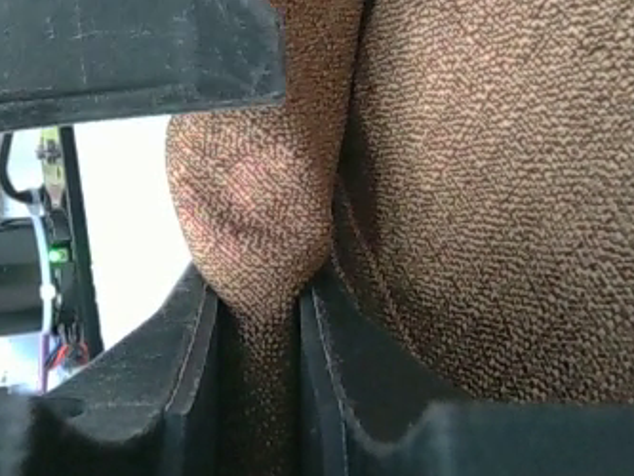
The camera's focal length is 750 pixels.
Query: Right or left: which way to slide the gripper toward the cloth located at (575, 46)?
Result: Right, I think.
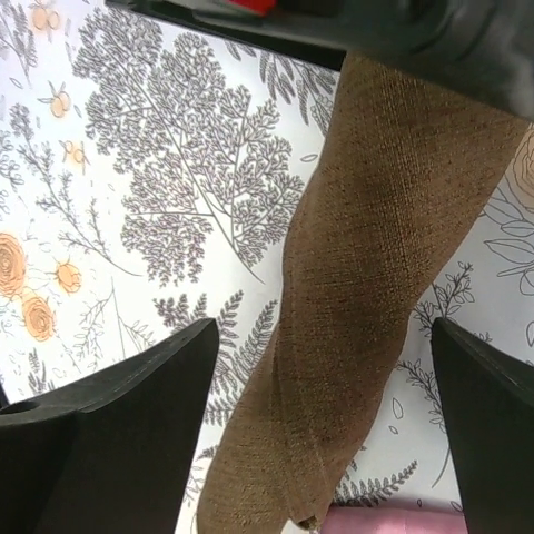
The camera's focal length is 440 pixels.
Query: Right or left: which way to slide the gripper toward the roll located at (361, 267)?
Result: Right, I think.
